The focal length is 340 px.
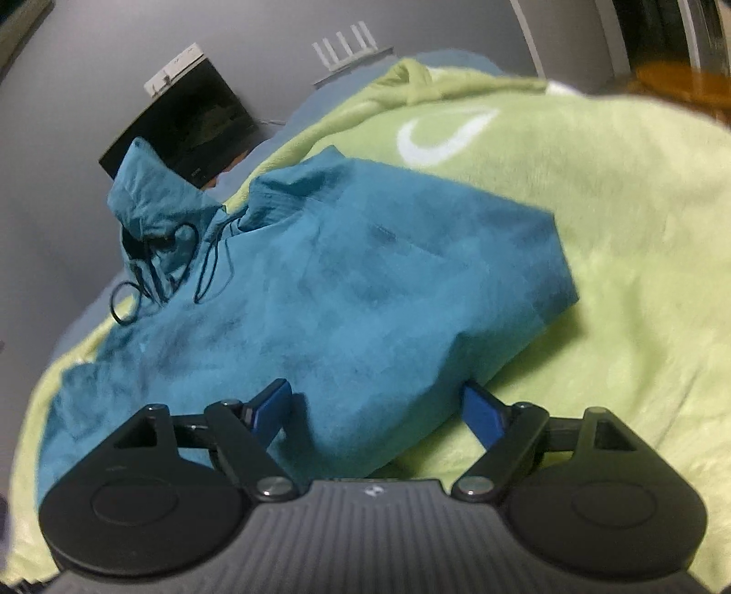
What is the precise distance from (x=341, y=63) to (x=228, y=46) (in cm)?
70.7

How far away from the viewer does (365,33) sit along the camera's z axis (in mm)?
1533

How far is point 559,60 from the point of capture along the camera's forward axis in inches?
57.82

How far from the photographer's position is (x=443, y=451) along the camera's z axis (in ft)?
0.487

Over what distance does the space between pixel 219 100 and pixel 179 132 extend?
303 mm

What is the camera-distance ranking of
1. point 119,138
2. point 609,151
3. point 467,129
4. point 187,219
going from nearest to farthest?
point 609,151 < point 467,129 < point 187,219 < point 119,138

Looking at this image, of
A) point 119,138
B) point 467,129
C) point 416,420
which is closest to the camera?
point 416,420

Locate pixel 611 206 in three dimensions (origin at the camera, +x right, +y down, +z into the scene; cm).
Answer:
(16.3, -7.0, 18.3)

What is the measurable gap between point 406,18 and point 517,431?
2.286 metres

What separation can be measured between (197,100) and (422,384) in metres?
2.088

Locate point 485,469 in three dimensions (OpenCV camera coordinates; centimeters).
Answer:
(2.3, 3.3, 6.3)

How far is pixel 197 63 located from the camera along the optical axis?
1449mm

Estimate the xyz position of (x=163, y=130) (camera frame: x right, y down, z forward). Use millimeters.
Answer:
(-1236, -1049, 1501)

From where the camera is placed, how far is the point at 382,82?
0.511m

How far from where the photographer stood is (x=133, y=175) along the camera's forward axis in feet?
1.280

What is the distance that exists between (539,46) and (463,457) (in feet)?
7.520

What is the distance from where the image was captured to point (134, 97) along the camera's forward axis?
1.436 metres

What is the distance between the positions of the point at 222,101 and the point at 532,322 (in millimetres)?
2058

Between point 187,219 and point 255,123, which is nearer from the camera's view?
point 187,219

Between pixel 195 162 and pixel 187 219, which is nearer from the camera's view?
pixel 187 219

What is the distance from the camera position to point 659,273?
0.504 ft

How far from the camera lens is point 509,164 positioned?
0.755ft

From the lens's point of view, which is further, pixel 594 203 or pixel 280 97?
pixel 280 97
